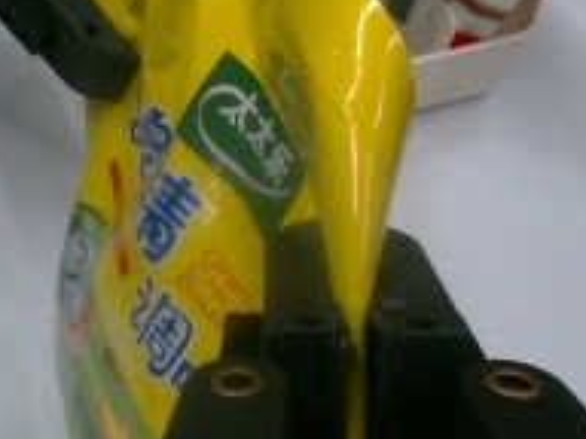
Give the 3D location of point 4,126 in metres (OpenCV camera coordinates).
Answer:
(-0.138, -0.044, 0.313)

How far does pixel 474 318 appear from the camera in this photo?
0.292m

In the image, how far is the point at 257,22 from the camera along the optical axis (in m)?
0.111

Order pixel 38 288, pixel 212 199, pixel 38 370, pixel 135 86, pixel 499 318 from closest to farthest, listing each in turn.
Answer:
pixel 212 199, pixel 135 86, pixel 38 370, pixel 38 288, pixel 499 318

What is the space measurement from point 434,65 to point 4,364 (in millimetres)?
230

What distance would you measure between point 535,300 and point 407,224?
0.067m

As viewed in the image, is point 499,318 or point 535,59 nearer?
point 499,318

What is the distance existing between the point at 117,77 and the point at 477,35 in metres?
0.218

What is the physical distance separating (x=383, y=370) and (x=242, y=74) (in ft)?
0.194

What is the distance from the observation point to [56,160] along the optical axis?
1.006ft

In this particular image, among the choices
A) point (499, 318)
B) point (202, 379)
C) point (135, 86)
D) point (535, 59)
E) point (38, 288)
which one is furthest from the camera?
point (535, 59)

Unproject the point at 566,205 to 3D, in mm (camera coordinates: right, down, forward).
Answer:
(138, -7, 340)

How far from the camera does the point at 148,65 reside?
139 mm

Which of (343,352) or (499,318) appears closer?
(343,352)

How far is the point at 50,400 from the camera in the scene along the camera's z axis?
24.0 centimetres

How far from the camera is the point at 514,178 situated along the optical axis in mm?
346

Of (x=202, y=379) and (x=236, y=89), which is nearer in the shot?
(x=202, y=379)

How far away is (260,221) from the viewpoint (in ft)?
0.368

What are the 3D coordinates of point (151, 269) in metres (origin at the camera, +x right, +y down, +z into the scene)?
(-0.029, 0.010, 0.134)

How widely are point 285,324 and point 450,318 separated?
0.020 meters

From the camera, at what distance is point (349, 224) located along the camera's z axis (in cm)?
9.0

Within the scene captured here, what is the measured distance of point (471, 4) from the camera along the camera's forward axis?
311 mm

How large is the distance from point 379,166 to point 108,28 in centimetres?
8.6
